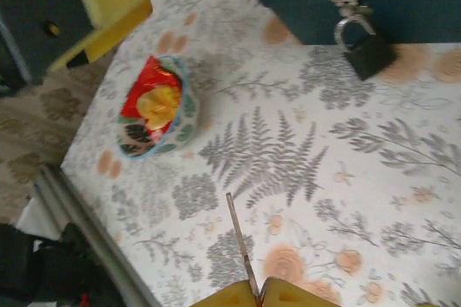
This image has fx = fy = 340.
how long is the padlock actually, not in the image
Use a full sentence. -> The span of the padlock along its longest direction is 49 millimetres.
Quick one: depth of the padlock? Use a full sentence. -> As far as I can tell, the padlock is 262 millimetres from the camera.
